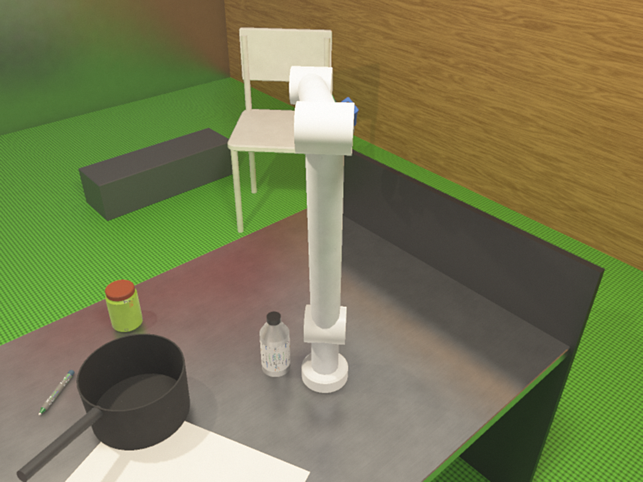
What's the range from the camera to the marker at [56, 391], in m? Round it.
1.2
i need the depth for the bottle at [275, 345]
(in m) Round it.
1.2
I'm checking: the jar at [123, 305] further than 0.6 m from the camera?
yes
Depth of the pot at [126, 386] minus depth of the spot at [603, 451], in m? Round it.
-0.6
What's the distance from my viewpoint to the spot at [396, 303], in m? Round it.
1.5
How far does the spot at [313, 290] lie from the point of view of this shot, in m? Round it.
1.1
